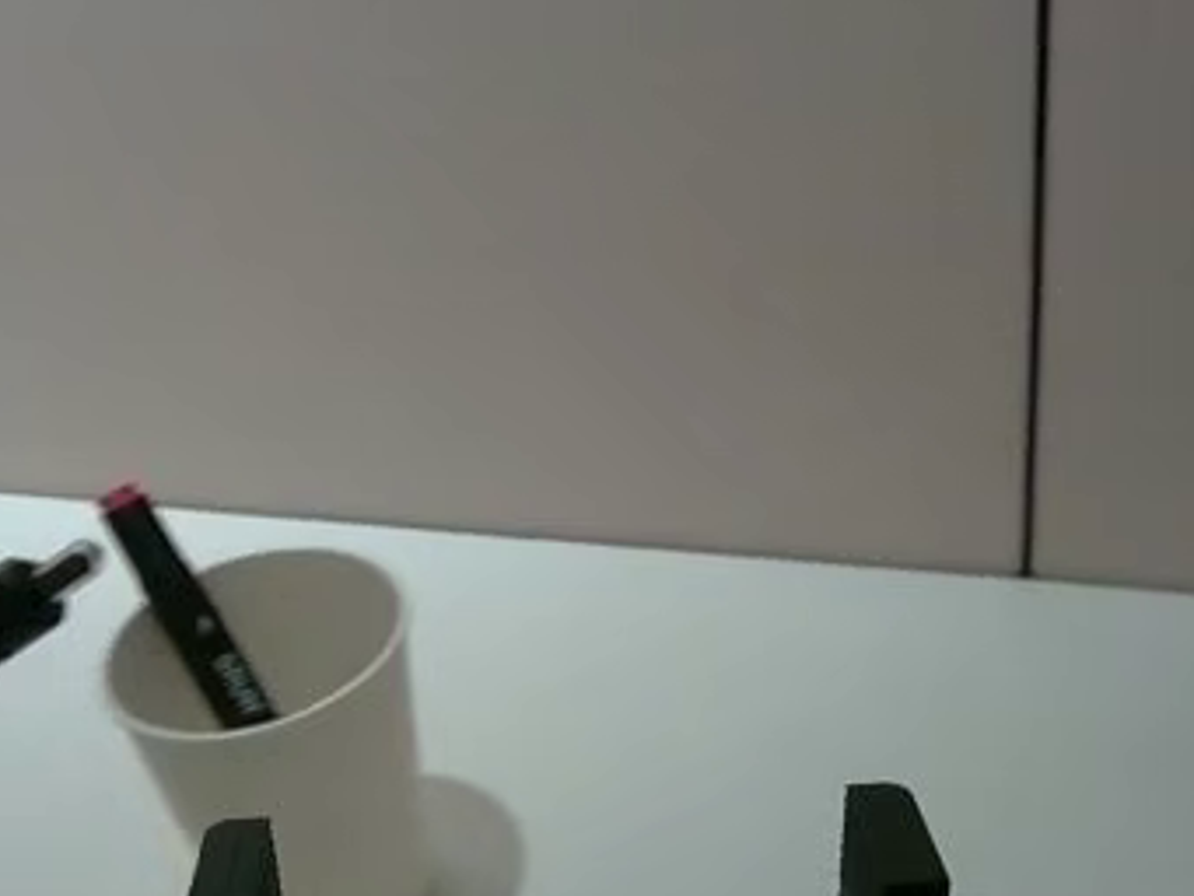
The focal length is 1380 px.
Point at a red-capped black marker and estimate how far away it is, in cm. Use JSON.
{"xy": [187, 607], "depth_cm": 39.8}
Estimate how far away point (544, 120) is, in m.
0.506
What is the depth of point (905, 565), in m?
0.551
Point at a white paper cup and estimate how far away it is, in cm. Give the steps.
Position in the image: (285, 747)
Edges: (184, 833), (414, 698)
Apparent span = √((414 - 184)² + (833 - 698)²) = 267 px
Actual span ≈ 7.3 cm
Distance = focal length × actual span / apparent span = 1380 × 7.3 / 267 = 37.7 cm
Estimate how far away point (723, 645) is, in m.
0.526
